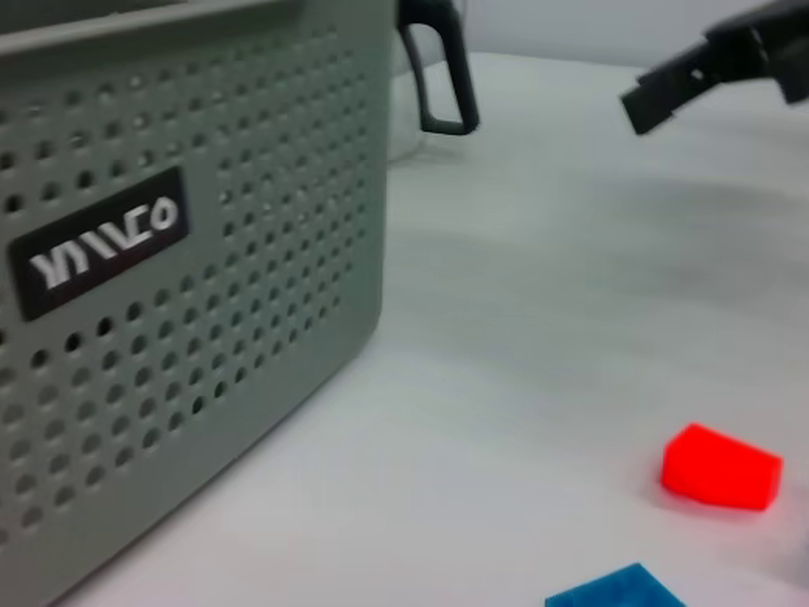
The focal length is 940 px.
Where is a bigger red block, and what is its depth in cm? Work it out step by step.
Position in the image: (713, 468)
Endpoints: (710, 503), (732, 439)
Apparent size = √((732 − 710)² + (503 − 439)²) = 68 px
True size ≈ 2.2 cm
Depth = focal length × true size ÷ apparent size = 940 × 2.2 ÷ 68 = 30.4 cm
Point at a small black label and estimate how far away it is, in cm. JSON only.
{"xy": [64, 258], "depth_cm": 23.6}
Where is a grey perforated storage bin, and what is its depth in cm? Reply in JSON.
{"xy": [185, 148], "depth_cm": 26.6}
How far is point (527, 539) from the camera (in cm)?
29.5
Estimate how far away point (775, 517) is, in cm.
30.4
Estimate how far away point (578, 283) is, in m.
0.466
